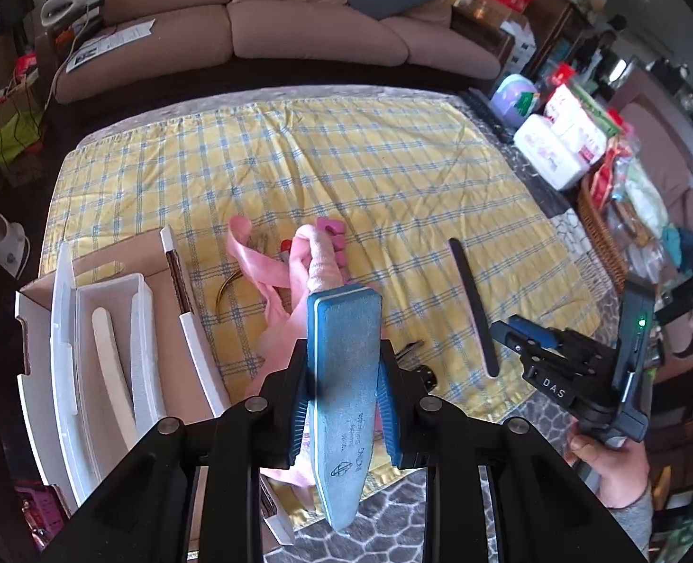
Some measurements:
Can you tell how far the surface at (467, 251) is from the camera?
I'd estimate 34.4 cm.
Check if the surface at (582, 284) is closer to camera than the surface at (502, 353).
No
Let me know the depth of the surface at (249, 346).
Looks like 23.6 cm.
